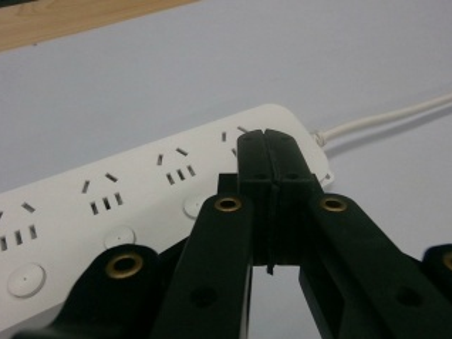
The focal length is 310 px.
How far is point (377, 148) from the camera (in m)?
0.247
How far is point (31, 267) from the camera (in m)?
0.140
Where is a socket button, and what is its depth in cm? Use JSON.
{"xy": [27, 278], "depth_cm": 13.7}
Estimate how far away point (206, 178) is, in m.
0.180
